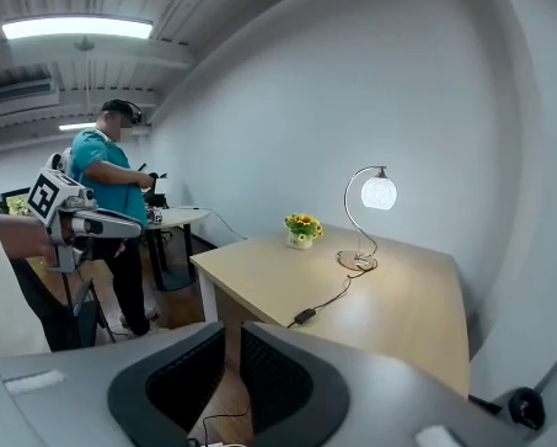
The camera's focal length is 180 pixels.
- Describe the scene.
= A light wooden table stands against a pale wall, with a lit lamp and a pot of yellow and red flowers on it. To the left, a person in a teal shirt stands by a smaller table under bright ceiling lights. Dark gripper fingers are visible at the bottom of the view.
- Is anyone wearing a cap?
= Yes, one person is.
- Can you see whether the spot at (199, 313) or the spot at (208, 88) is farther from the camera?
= spot at (208, 88)
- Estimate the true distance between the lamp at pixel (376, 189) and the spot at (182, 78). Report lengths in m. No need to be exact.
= 3.0
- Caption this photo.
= A gripper faces a wooden table with a curved lamp and a small pot of yellow flowers.
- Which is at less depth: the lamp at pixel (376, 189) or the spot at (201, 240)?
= lamp at pixel (376, 189)
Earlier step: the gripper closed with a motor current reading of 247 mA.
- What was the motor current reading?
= 247 mA
